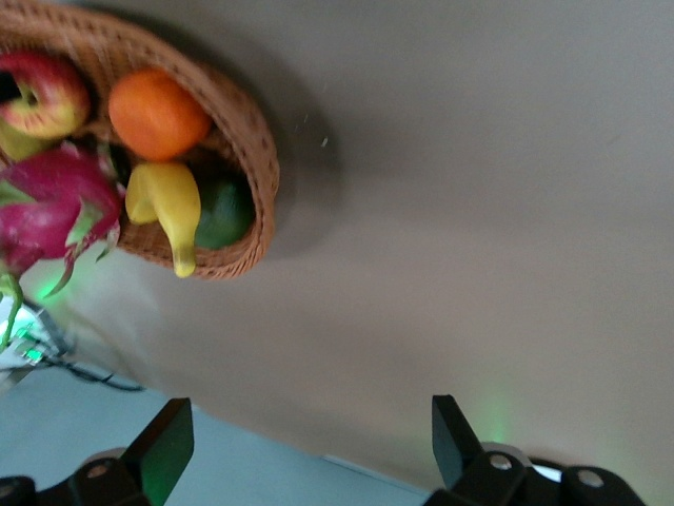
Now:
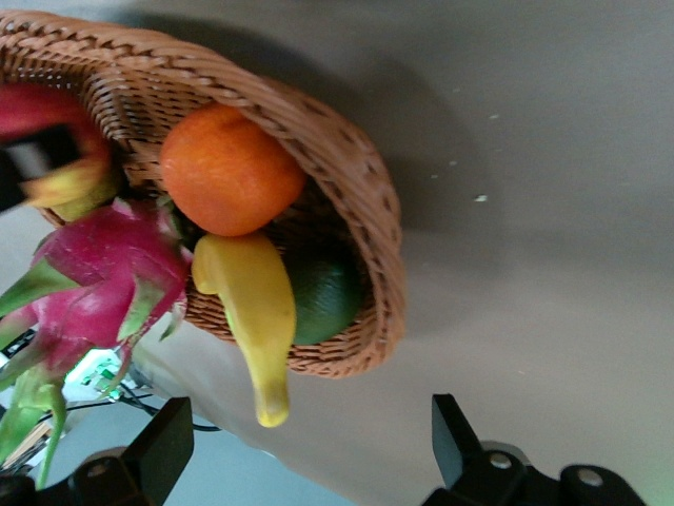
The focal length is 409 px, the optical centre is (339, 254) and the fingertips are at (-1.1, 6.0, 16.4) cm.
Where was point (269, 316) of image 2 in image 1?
[182, 206]
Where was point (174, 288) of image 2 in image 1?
[110, 214]
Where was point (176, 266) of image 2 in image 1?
[113, 196]
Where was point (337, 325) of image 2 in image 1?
[232, 232]
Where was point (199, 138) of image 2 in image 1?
[137, 88]
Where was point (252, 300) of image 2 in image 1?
[171, 194]
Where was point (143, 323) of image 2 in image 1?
[85, 237]
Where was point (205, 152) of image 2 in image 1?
[141, 97]
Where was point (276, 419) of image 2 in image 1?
[187, 270]
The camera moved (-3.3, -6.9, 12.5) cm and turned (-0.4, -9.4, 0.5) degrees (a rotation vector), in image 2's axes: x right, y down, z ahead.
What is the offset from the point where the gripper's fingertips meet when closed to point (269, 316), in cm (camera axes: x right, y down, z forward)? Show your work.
Match in image 1: (182, 206)
Lens distortion: small
Without the rotation = (182, 206) rotated by (0.4, 9.4, -0.5) degrees = (255, 206)
Disparity in y = 206 − 316 = -110 px
Pixels from centre = 206 − 254 = -48 px
Depth = (focal length × move down − pixels from centre × move ahead) ÷ disparity = (409 × (-6.9) − (-48) × 12.5) ÷ (-110) = (-2822.1 − (-600)) ÷ (-110) = -2222.1 ÷ (-110) = 20.2 cm
Right of the camera = (x − centre x) × depth ÷ focal length = (269 − 339) × 20.2 ÷ 409 = -3.5 cm
Down from the camera = (y − centre y) × depth ÷ focal length = (316 − 254) × 20.2 ÷ 409 = 3.1 cm
From the fingertips = (right, down, depth) − fingertips = (-3.5, 3.1, 20.2) − (-1.1, 6.0, 16.4) = (-2.4, -2.9, 3.8) cm
Between the fingers? no
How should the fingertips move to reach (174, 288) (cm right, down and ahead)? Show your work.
Match in image 1: (110, 214)
Lens distortion: small
Without the rotation = (110, 214) rotated by (0.4, 9.4, -0.5) degrees = (191, 216)
Disparity in y = 216 − 288 = -72 px
Pixels from centre = 216 − 254 = -38 px
Depth = (focal length × move down − pixels from centre × move ahead) ÷ disparity = (409 × (-6.9) − (-38) × 12.5) ÷ (-72) = (-2822.1 − (-475)) ÷ (-72) = -2347.1 ÷ (-72) = 32.6 cm
Right of the camera = (x − centre x) × depth ÷ focal length = (174 − 339) × 32.6 ÷ 409 = -13.2 cm
Down from the camera = (y − centre y) × depth ÷ focal length = (288 − 254) × 32.6 ÷ 409 = 2.7 cm
From the fingertips = (right, down, depth) − fingertips = (-13.2, 2.7, 32.6) − (-1.1, 6.0, 16.4) = (-12.1, -3.3, 16.2) cm
Between the fingers? no
